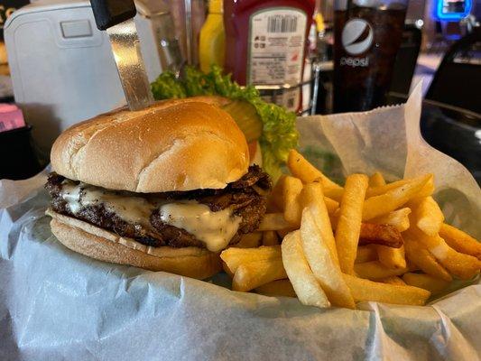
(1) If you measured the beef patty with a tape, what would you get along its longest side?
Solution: 11.6 centimeters
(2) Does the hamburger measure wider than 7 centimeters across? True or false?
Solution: True
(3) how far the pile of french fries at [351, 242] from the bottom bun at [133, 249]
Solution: 11.6 centimeters
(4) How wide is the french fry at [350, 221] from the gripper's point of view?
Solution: 1.2 centimeters
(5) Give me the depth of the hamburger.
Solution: 35.9 centimeters
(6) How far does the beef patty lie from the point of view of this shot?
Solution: 36.7 centimeters
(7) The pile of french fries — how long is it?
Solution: 13.6 centimeters
